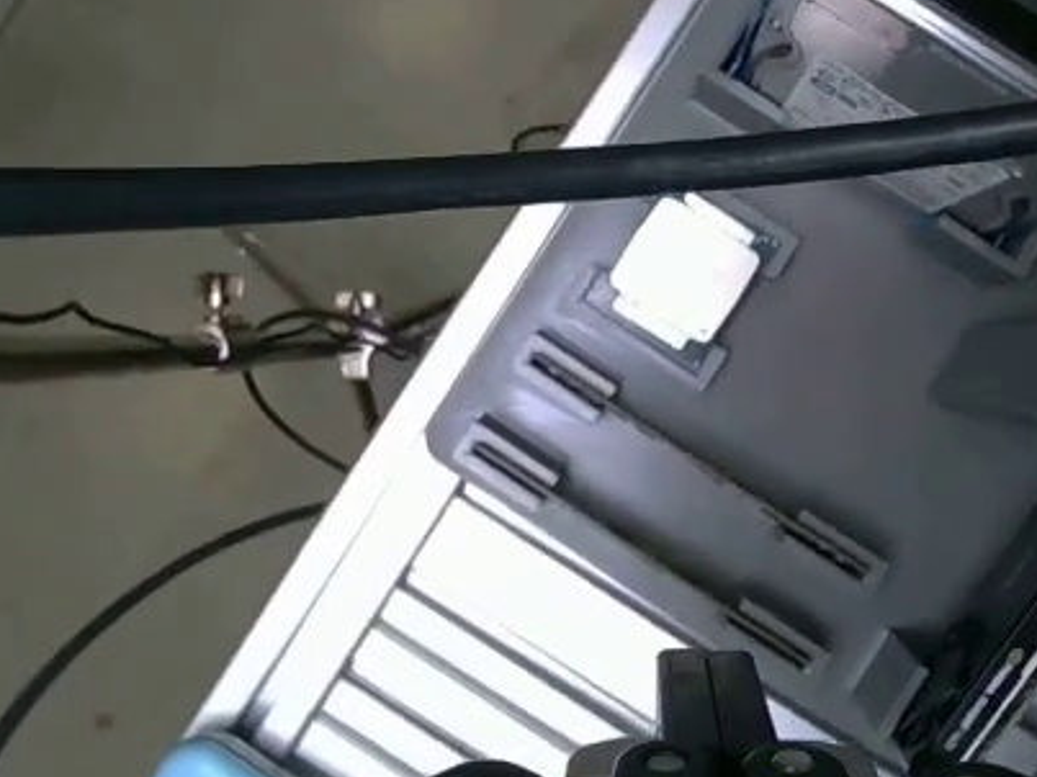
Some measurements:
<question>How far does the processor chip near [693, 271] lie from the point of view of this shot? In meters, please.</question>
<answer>0.355</answer>
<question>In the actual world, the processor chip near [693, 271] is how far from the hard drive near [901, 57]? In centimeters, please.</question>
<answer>12.8</answer>
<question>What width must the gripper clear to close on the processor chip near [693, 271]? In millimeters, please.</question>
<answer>42</answer>
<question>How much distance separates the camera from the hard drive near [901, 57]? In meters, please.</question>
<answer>0.244</answer>
